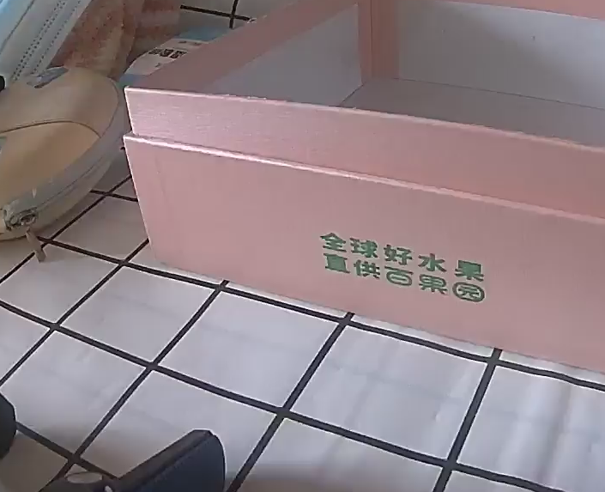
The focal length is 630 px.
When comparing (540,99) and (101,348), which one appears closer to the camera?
(101,348)

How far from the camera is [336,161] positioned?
182 mm

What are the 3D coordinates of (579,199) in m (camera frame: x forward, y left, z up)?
(0.153, -0.068, 0.012)

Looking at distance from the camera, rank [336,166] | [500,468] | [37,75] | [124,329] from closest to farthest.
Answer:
1. [500,468]
2. [336,166]
3. [124,329]
4. [37,75]

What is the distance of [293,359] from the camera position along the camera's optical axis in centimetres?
19.5

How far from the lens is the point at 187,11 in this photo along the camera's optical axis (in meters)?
0.422

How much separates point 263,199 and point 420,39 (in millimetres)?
177

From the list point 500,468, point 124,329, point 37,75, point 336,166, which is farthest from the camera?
point 37,75

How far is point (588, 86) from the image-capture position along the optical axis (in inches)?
11.75

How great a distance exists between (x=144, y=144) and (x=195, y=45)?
0.436 feet

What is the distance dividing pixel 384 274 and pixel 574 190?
0.064m

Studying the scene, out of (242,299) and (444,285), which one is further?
(242,299)

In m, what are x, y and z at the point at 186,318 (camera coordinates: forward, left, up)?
(0.217, 0.039, -0.024)

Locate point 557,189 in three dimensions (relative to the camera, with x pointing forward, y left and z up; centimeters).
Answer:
(15.4, -6.3, 1.5)

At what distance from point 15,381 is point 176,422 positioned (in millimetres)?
66

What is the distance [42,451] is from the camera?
17.8cm

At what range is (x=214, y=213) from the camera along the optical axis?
21.4 centimetres

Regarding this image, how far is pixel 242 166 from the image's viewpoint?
197mm

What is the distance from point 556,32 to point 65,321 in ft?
0.848

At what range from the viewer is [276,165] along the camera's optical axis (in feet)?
0.625

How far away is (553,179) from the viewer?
6.03 inches

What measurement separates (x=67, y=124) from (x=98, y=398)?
12.8 centimetres
